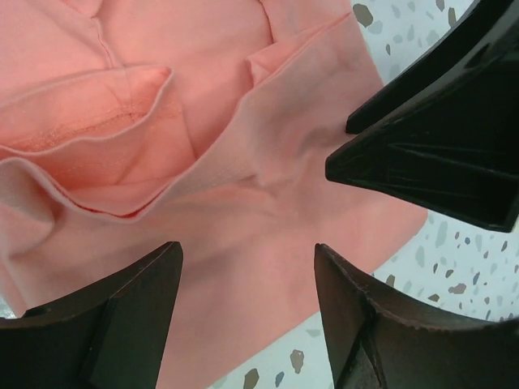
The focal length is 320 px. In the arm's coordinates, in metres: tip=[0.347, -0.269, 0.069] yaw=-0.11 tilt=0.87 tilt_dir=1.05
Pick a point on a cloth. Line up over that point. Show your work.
Cloth: pixel (243, 162)
Spot straight below the gripper: (215, 232)
Error right in the image ≈ 0.008 m
Error up in the image ≈ 0.042 m
Image right, in the arm's axes = (cos(yaw), sin(yaw)) = (cos(-0.11), sin(-0.11)) = (0.994, -0.110)
Image up, in the arm's axes = (-sin(yaw), cos(yaw)) = (0.110, 0.994)
Move = error right × image right + error up × image up = 0.008 × (0.994, -0.110) + 0.042 × (0.110, 0.994) = (0.013, 0.041) m
Target = tip + move = (0.347, -0.269) + (0.013, 0.041) = (0.360, -0.228) m
Length of the move = √(0.013² + 0.041²) = 0.043 m
Lined up before moving (within 0.02 m)? 0.043 ≥ 0.02, so no
